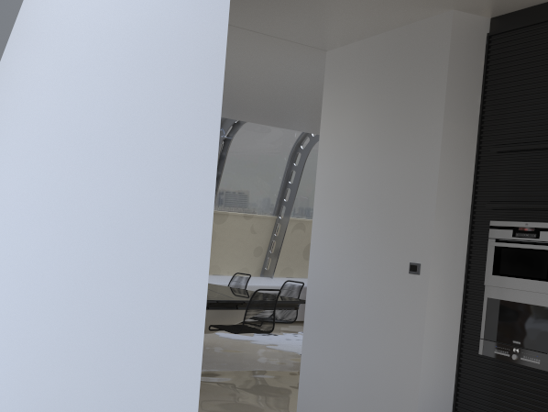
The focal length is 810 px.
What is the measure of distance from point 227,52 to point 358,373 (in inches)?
110

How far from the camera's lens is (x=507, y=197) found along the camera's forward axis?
4.93m

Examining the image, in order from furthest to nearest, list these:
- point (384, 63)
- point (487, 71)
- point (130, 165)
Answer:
point (384, 63), point (487, 71), point (130, 165)

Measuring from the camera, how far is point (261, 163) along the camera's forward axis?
12787mm

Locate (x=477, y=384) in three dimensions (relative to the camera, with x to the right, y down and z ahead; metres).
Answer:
(1.23, 1.09, 4.97)

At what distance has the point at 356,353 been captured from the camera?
5656mm

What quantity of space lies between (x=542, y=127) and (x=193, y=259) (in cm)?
278

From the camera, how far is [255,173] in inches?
503

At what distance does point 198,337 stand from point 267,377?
18.5ft

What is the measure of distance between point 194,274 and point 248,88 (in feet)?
18.9

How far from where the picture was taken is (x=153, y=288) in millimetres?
2641

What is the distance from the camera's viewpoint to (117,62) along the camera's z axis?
8.48 feet

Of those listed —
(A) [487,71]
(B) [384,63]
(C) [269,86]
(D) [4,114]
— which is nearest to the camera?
(D) [4,114]

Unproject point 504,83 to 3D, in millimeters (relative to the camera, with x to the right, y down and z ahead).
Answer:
(1372, -729, 5043)

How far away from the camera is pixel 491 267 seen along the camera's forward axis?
4.96m

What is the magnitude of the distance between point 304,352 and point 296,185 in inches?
270

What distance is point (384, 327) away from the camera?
17.7 ft

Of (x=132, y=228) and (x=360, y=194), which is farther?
(x=360, y=194)

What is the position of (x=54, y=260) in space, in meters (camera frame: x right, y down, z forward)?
(-0.69, 0.17, 2.50)

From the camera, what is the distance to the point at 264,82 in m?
7.89

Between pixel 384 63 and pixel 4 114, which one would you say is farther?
pixel 384 63

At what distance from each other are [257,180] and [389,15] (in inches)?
301

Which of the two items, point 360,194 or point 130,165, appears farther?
point 360,194
